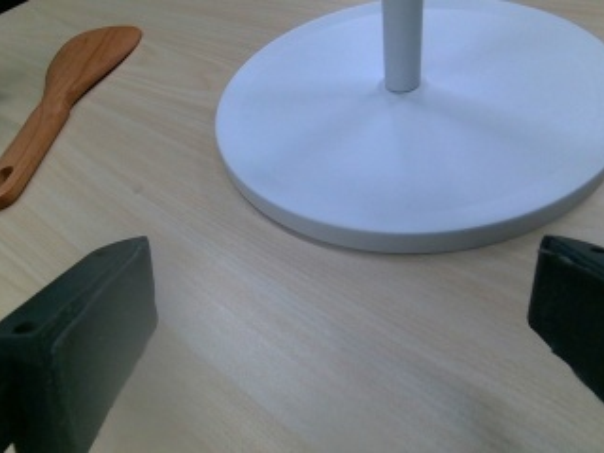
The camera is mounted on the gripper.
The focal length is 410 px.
the surface at (250,225) depth	18.9 centimetres
nearer of the surface at (553,129) and the spatula located at (51,106)	the surface at (553,129)
range to the surface at (284,153)	20.0 centimetres
depth reading for the surface at (352,346)	14.4 centimetres
the surface at (31,95) z-depth	31.8 centimetres
the surface at (476,146) depth from viewpoint	18.0 centimetres
distance from camera to the surface at (97,406)	6.6 centimetres
